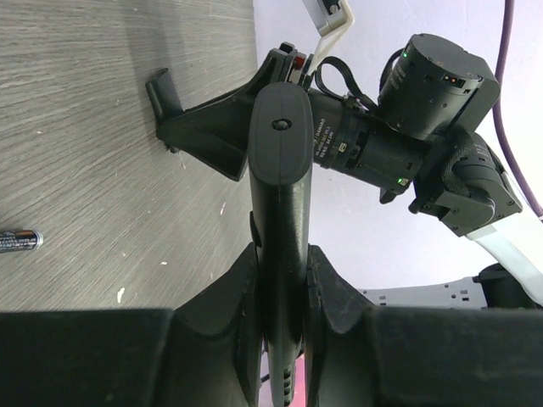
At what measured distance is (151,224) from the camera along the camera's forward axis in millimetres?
296

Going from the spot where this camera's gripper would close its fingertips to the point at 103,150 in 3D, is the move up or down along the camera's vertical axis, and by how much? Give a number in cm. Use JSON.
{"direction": "up", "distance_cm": 5.2}

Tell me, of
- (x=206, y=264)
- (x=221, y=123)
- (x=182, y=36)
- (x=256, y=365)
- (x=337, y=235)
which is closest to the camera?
(x=256, y=365)

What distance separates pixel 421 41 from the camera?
0.782 ft

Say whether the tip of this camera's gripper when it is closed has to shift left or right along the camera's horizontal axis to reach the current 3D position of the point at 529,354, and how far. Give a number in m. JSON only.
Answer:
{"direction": "right", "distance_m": 0.019}

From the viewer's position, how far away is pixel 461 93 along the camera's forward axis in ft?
0.769

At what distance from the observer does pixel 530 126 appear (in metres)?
0.670

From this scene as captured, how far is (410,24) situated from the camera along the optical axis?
0.629 m

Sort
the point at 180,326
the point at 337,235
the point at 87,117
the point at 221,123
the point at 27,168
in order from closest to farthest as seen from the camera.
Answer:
the point at 180,326 → the point at 27,168 → the point at 87,117 → the point at 221,123 → the point at 337,235

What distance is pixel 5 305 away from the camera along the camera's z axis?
0.168 metres

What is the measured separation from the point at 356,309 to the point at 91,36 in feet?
0.748

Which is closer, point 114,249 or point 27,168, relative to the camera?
point 27,168

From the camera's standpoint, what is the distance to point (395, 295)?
507 millimetres

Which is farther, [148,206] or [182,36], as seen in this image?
[182,36]

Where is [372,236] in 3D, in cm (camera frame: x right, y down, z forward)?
(22.6, 7.3, 81.1)

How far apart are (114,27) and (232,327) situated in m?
0.249

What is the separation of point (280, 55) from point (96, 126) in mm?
126

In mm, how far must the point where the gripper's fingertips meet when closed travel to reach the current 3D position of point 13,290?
125

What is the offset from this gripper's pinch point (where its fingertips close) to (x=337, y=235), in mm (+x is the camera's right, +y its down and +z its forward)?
(146, 53, 675)

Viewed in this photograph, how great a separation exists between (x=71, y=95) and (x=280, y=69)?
0.128 metres

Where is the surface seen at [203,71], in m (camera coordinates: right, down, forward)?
(-0.074, -0.144, 0.404)

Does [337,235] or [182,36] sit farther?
[337,235]

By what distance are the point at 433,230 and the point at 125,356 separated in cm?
84.0

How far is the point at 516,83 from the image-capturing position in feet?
2.110

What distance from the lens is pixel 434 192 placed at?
0.282m

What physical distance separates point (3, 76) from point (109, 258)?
0.395 feet

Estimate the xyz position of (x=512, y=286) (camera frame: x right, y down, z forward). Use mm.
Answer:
(291, 100, 426)
